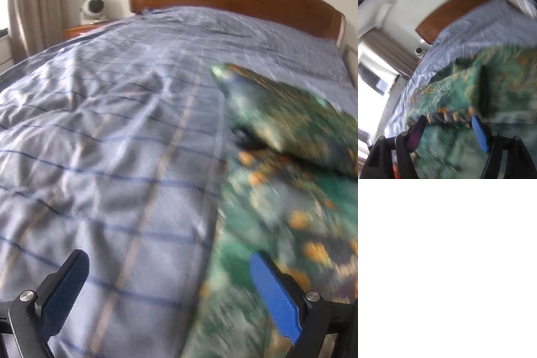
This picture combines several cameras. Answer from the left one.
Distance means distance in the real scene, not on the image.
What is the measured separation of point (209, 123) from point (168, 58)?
0.265 m

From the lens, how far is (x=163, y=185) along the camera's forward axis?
0.186 m

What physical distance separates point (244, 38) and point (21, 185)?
3.785ft

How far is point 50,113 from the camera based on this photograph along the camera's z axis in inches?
9.71

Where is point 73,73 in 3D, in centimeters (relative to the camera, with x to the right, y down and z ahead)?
(-19.9, -20.7, 32.7)

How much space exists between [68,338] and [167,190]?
0.477 feet

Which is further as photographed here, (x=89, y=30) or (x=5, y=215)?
(x=89, y=30)

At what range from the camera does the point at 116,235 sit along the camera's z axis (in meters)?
0.154

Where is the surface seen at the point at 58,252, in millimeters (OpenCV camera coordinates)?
(-94, 57, 136)

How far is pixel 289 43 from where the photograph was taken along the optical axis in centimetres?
106.3

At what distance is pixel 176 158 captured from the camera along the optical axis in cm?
20.7

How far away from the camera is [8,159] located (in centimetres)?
18.5

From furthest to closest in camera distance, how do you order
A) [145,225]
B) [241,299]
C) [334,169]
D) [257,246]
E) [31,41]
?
[31,41]
[334,169]
[145,225]
[257,246]
[241,299]

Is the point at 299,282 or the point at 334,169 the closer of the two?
the point at 299,282

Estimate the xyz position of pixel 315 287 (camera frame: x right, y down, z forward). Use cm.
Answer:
(9.8, 7.4, 10.9)

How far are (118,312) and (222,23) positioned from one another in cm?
140.2

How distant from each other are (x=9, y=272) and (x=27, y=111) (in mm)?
250

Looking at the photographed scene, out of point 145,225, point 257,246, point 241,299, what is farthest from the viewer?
point 145,225

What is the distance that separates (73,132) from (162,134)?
0.109 m

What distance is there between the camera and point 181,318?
11.4 centimetres

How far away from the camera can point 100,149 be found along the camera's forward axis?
8.26 inches

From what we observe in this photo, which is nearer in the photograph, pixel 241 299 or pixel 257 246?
pixel 241 299

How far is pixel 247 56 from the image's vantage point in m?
0.585
